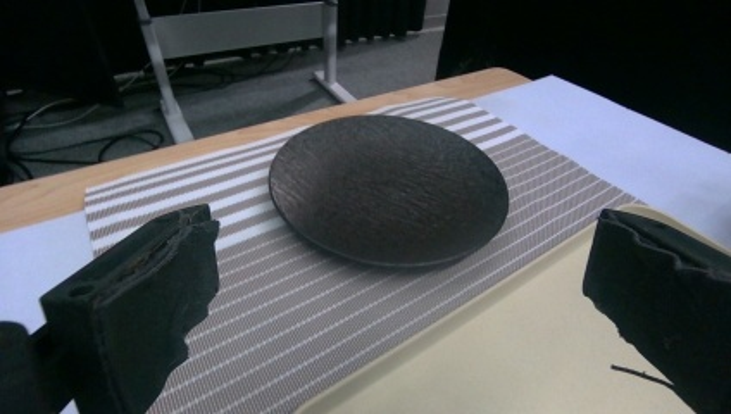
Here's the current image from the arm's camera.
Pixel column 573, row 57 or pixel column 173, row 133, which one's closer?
Pixel column 573, row 57
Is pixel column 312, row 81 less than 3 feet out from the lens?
No
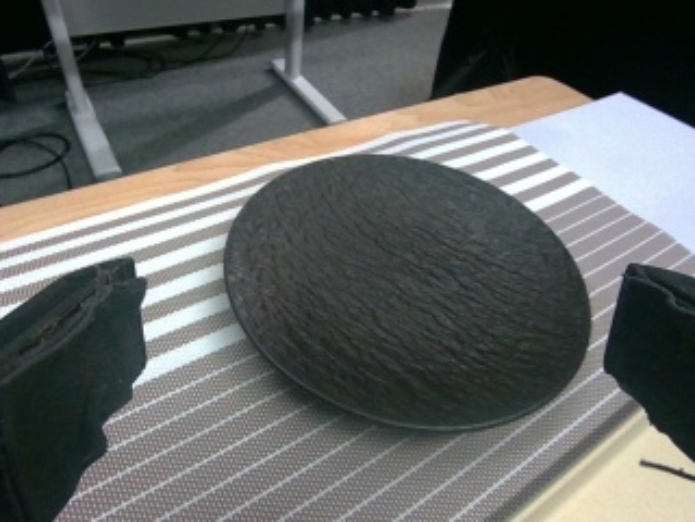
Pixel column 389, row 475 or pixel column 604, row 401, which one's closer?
Pixel column 389, row 475
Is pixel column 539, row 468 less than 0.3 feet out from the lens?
No
